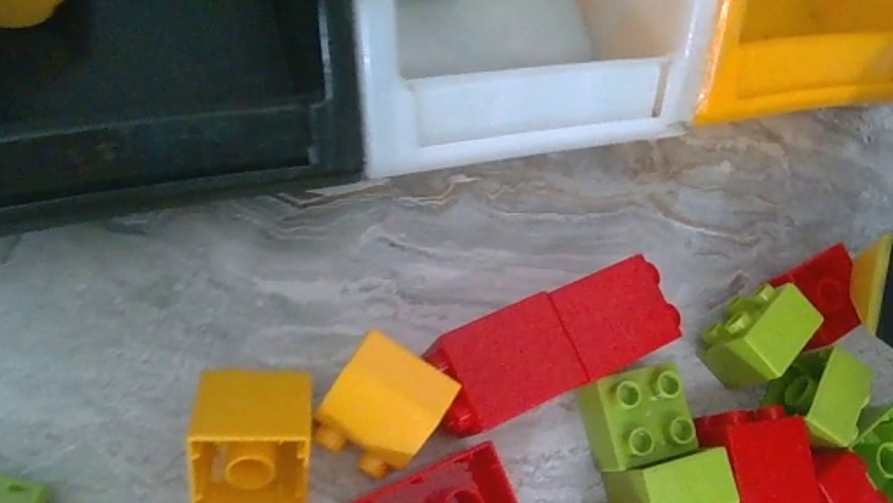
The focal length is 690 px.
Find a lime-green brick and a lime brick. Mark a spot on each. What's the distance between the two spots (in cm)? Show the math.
Lime-green brick: pixel (747, 350), depth: about 23.9 cm
Lime brick: pixel (825, 386), depth: about 24.2 cm
Gap across the image: about 3.2 cm
Depth gap = 24.2 - 23.9 = 0.3 cm
Straight-line distance = sqrt(gap across the image^2 + depth gap^2) = sqrt(3.2^2 + 0.3^2) = 3.2 cm
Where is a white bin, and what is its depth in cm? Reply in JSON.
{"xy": [569, 44], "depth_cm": 27.8}
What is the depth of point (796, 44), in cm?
25.4
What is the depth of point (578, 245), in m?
0.262
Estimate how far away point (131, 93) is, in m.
0.222
